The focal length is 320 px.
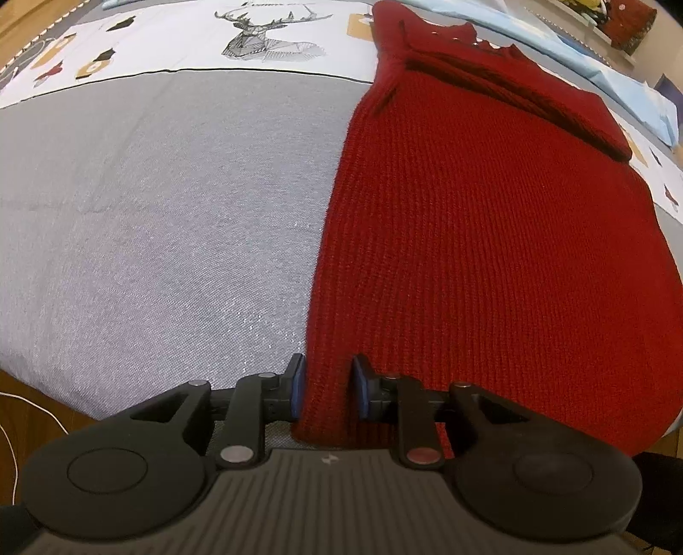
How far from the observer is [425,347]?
168 millimetres

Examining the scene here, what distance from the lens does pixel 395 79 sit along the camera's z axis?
272mm

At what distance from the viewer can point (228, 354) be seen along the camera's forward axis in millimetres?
172

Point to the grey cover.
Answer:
(170, 222)

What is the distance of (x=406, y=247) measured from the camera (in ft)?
0.63

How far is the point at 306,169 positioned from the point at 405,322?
134 millimetres

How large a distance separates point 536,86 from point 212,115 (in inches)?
16.51

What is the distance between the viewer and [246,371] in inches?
6.66

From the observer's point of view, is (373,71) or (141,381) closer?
(141,381)

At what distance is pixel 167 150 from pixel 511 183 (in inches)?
11.69

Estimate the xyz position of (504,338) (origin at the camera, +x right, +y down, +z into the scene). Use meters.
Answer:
(0.107, 0.034, 0.176)

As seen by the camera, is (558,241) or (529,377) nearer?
(529,377)

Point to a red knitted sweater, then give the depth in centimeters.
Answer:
[490,222], 20.8 centimeters

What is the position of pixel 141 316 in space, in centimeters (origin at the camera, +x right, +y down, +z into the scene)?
(-11.9, 2.0, 17.3)

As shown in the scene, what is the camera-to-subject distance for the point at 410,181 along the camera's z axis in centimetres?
21.3

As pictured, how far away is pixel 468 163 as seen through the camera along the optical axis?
0.24 m

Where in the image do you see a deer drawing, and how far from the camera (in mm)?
[261,38], 313 mm

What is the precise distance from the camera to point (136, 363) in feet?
0.53

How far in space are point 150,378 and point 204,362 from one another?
1.43 inches

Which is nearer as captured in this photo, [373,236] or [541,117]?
[373,236]
